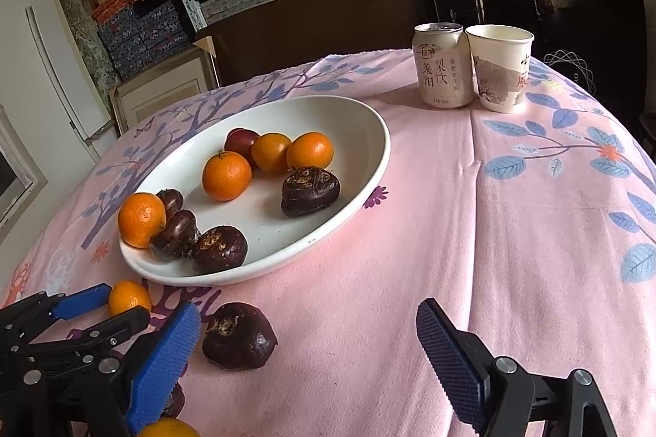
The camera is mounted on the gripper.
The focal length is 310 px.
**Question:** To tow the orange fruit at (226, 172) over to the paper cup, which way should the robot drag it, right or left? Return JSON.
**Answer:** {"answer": "right"}

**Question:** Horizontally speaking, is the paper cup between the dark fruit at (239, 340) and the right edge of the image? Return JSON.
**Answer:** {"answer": "yes"}

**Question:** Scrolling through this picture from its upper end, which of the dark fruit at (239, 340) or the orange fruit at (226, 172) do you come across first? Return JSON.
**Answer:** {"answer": "the orange fruit"}

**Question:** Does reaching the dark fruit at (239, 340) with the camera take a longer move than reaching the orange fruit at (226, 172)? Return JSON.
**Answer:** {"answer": "no"}

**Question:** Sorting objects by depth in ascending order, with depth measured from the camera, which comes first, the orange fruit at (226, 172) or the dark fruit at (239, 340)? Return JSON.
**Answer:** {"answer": "the dark fruit"}

